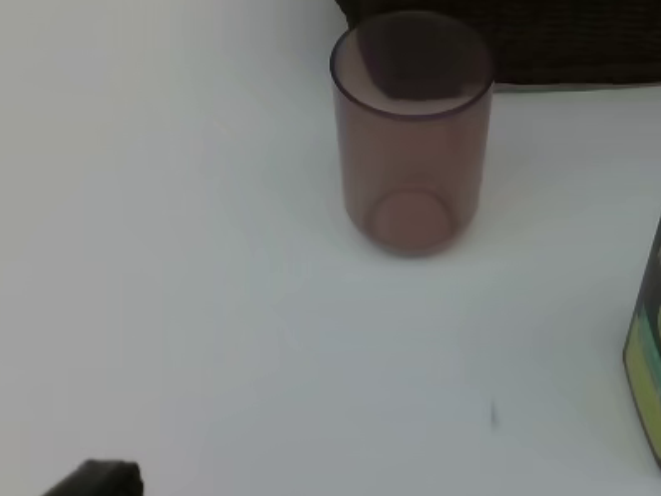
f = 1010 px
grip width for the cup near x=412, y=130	6.3 cm
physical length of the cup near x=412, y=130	11.0 cm
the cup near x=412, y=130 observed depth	40.2 cm
